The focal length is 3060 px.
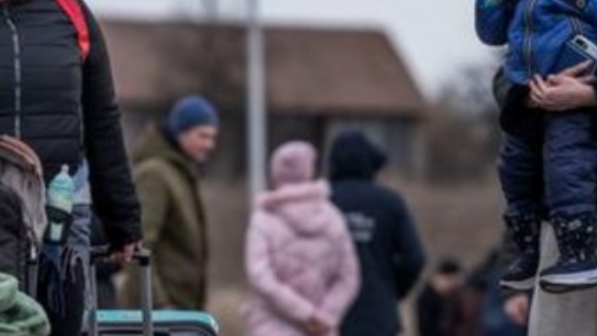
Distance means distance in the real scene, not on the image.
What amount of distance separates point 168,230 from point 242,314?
180cm

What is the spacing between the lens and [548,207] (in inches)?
375

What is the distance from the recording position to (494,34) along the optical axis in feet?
31.8

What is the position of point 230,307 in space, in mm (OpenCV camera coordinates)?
(-1028, 2095, 46097)

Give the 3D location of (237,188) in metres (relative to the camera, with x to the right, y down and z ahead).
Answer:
(-1.56, 0.51, 77.86)

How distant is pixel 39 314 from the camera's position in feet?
29.6

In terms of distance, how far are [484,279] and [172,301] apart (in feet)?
35.1

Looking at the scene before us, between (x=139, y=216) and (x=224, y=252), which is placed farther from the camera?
(x=224, y=252)

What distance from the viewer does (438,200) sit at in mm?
75715

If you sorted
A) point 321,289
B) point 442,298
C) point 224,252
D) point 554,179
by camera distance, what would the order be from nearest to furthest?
point 554,179 → point 321,289 → point 442,298 → point 224,252

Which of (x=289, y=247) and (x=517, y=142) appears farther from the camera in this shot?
(x=289, y=247)

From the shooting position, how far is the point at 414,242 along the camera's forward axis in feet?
55.9

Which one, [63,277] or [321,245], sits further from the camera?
[321,245]

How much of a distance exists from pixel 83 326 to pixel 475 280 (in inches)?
638

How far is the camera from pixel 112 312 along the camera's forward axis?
1027 centimetres

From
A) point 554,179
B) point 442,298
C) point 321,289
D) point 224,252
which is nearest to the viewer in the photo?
point 554,179

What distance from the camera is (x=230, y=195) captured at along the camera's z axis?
74611mm

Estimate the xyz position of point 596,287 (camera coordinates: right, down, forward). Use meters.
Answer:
(0.92, 0.37, 9.51)

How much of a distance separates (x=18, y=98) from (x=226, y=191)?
65806 mm

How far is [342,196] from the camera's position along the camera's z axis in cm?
1706

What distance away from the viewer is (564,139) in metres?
9.49

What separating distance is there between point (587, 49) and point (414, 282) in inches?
298

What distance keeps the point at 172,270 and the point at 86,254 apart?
522cm
